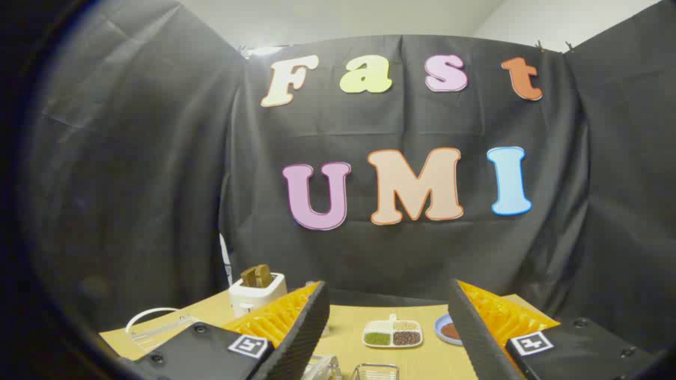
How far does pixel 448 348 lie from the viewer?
453mm

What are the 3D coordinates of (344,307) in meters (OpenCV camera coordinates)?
(0.002, 0.472, 0.772)

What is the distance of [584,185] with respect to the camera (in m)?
0.65

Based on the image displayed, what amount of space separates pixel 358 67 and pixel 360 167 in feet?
1.91

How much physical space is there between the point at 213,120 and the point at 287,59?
55.1cm

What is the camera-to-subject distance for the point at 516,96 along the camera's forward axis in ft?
2.69

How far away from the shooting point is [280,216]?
1.06 meters

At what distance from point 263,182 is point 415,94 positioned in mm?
814

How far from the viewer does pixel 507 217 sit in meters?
0.78

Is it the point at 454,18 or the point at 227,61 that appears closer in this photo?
the point at 227,61

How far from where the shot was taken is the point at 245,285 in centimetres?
63.6

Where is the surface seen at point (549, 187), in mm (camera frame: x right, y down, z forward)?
(838, -11, 713)

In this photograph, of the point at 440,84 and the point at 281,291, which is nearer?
the point at 281,291

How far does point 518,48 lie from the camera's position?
838mm

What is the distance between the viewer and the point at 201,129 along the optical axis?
106.0 cm

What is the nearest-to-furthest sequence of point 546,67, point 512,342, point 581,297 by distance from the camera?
1. point 512,342
2. point 581,297
3. point 546,67

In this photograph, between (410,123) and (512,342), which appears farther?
(410,123)

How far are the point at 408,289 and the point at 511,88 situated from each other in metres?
1.13

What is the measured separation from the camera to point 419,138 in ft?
3.05

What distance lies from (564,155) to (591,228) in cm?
40.2

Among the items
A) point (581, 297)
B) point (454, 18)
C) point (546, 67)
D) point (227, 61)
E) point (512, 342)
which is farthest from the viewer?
point (454, 18)

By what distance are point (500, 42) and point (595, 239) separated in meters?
1.26

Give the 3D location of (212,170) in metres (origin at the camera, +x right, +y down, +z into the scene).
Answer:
(-0.644, -0.106, 1.131)
